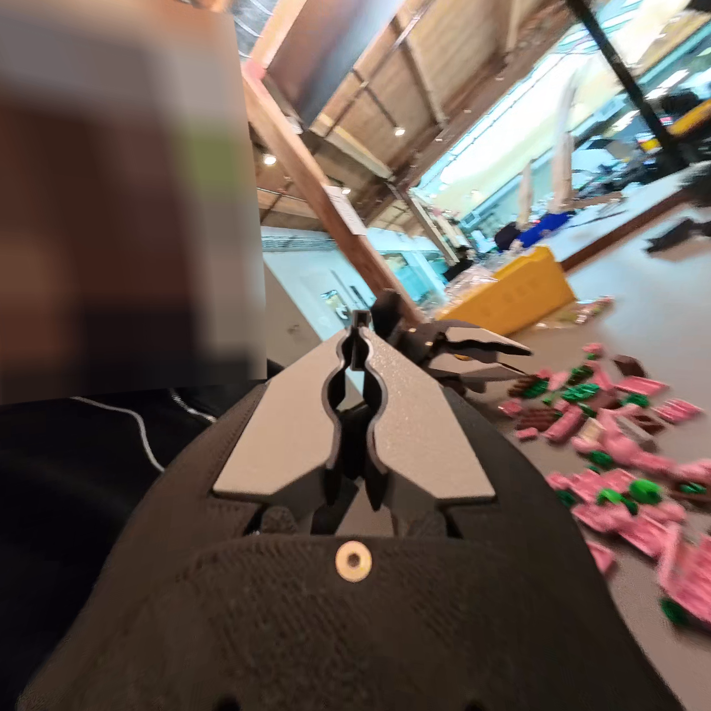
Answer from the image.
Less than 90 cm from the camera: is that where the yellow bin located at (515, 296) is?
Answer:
yes
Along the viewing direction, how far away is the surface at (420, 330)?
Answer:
41.1 cm
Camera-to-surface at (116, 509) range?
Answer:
24.4 cm
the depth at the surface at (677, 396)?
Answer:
20.6 cm
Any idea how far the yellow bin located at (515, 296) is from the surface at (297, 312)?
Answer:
421.8 cm
